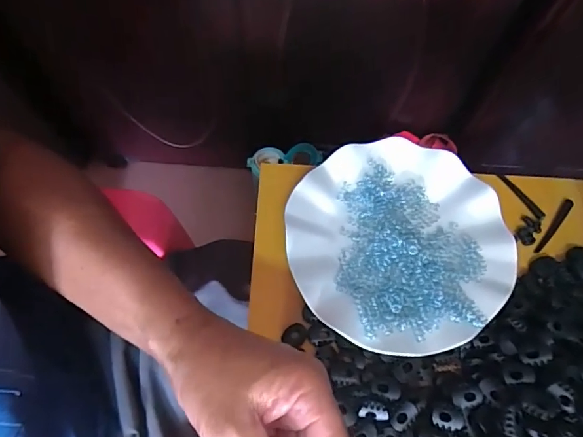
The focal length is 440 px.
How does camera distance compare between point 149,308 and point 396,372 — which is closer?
point 149,308

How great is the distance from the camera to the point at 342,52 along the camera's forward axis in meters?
0.69

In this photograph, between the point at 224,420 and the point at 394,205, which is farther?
the point at 394,205

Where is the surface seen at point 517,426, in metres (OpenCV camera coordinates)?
(0.152, 0.140, 0.296)

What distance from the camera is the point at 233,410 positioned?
8.98 inches

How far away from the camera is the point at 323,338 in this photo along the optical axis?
351mm

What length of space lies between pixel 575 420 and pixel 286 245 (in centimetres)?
23.7

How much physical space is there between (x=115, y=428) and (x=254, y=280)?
7.60 inches

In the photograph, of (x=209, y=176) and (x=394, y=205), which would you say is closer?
(x=394, y=205)

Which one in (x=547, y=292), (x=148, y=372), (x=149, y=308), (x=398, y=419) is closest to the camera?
(x=149, y=308)

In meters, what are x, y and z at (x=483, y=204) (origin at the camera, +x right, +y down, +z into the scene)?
(0.166, -0.012, 0.380)

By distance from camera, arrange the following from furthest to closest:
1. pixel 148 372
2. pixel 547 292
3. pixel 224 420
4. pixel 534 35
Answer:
pixel 534 35 → pixel 148 372 → pixel 547 292 → pixel 224 420

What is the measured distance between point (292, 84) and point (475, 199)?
0.45 m

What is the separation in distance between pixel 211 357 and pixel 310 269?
137 mm

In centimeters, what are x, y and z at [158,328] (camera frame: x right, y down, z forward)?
(-7.9, 6.5, 25.9)

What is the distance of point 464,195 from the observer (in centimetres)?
38.9

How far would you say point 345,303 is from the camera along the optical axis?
0.36m

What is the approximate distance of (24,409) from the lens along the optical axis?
276mm

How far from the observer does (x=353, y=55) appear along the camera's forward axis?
0.69 meters

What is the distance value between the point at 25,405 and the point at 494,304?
13.36 inches

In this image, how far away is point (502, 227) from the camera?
0.37 meters

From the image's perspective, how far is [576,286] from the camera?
36.4cm

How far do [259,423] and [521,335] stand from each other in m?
0.22
